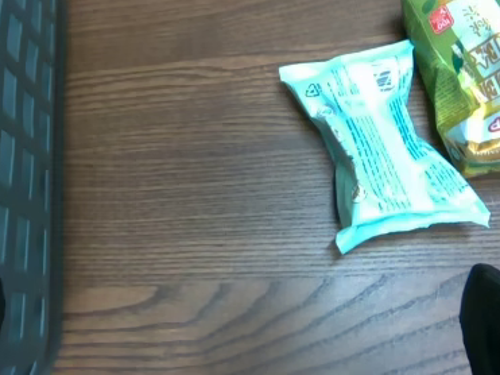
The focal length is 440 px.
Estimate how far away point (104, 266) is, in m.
0.28
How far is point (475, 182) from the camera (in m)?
0.27
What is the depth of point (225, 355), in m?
0.25
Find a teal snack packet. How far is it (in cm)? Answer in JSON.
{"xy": [403, 192], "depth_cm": 23.5}
